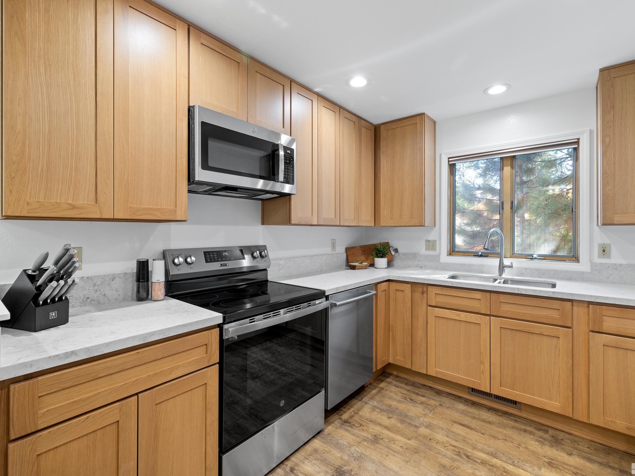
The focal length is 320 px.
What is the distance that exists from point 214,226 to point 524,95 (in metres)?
2.59

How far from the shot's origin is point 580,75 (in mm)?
2210

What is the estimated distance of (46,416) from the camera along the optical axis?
99 cm

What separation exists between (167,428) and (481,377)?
6.82 feet

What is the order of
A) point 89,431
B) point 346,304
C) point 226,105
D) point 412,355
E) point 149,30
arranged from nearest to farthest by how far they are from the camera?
1. point 89,431
2. point 149,30
3. point 226,105
4. point 346,304
5. point 412,355

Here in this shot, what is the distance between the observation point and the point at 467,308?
236cm

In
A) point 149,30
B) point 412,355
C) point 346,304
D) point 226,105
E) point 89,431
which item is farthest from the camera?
point 412,355

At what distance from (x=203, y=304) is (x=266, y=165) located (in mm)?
913

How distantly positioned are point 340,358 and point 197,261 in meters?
1.16

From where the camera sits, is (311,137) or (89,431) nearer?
(89,431)

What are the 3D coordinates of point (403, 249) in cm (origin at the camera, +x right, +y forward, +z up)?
(91, 335, -12)

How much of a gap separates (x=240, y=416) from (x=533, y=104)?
122 inches

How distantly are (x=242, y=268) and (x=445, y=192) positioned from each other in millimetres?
2066

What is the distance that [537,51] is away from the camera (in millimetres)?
1907

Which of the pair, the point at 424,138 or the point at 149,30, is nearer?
the point at 149,30

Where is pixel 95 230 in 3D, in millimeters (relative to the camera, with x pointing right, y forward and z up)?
(-1121, 1625, 37)

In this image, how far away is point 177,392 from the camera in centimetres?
129

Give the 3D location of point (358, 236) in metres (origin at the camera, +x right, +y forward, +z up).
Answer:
(0.45, 3.50, 0.02)

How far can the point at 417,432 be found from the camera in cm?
202

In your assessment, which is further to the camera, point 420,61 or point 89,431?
point 420,61

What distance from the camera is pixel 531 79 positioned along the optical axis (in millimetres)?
2266

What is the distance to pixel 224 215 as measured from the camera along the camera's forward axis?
7.21 ft

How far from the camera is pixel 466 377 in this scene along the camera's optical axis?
2374 mm
